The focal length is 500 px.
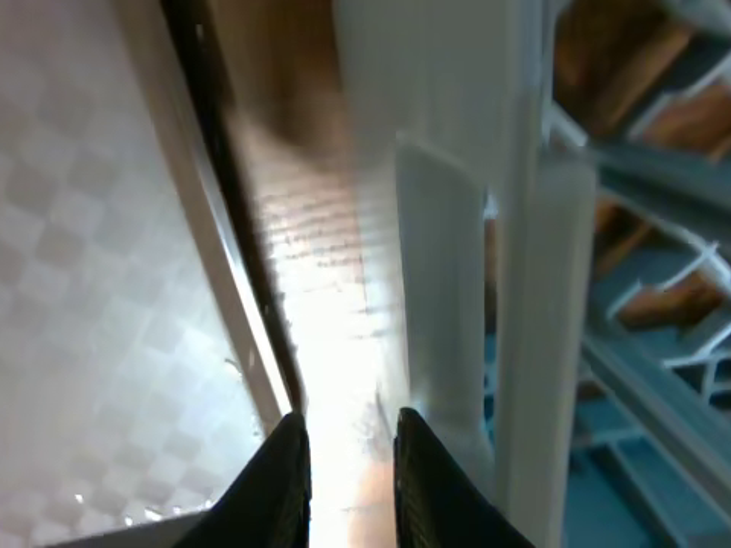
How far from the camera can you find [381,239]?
0.438ft

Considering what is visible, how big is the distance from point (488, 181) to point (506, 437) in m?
0.036

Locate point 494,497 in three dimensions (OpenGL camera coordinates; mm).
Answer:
(20, -35, -78)

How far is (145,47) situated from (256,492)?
11.0 centimetres

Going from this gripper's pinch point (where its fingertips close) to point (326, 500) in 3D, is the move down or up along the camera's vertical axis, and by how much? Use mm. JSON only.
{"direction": "down", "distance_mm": 51}

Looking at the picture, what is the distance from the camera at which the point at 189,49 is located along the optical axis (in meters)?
0.122

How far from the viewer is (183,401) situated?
0.162 meters

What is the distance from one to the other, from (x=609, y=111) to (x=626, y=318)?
71 mm

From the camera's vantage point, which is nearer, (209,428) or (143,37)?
(143,37)

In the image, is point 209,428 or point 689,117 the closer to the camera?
point 689,117

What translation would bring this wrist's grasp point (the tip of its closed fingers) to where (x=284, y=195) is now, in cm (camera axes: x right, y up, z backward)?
(-1.9, 5.7, -4.5)

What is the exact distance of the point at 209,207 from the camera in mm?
138

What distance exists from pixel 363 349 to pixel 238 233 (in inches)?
2.18

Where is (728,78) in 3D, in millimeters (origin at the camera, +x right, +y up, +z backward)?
(94, 51, -131)

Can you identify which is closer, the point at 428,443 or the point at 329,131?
the point at 428,443

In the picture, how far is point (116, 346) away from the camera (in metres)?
0.151

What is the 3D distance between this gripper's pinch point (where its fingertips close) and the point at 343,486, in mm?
100

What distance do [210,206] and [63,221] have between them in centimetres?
4.1

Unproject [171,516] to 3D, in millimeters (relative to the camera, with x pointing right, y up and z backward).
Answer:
(-72, -90, -180)

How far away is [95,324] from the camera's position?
14.7 centimetres

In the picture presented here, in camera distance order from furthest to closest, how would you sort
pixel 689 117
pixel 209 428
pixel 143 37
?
pixel 209 428 → pixel 689 117 → pixel 143 37

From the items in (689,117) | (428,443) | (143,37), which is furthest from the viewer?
(689,117)

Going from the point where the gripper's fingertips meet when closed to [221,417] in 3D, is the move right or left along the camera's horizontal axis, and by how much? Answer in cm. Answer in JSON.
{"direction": "left", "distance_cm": 4.4}

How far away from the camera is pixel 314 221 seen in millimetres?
144

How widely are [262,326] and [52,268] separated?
6.3 cm

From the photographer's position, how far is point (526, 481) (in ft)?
0.240

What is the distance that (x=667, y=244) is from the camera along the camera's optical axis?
154 millimetres
